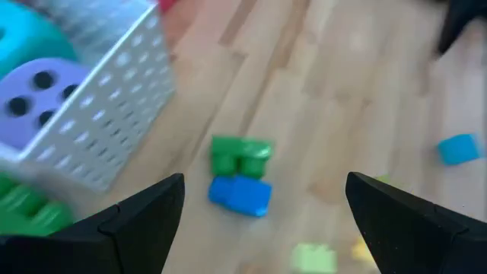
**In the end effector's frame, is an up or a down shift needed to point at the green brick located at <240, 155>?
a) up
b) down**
b

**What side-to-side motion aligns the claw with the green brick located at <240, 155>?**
Left: 1.6 cm

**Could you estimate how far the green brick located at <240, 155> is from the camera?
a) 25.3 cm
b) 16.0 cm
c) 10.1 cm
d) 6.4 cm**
a

